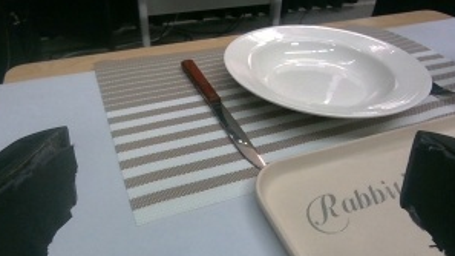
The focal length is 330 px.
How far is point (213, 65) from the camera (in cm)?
42.5
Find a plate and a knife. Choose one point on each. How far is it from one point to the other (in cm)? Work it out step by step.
Plate: pixel (328, 69), depth ≈ 40.5 cm
Knife: pixel (224, 112), depth ≈ 33.6 cm
Offset in the image plane ≈ 14.2 cm
Depth offset = 40.5 - 33.6 = 6.9 cm
Distance = sqrt(offset in the image plane^2 + depth offset^2) = sqrt(14.2^2 + 6.9^2) = 15.8 cm
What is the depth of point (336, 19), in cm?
234.7
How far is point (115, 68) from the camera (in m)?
0.423
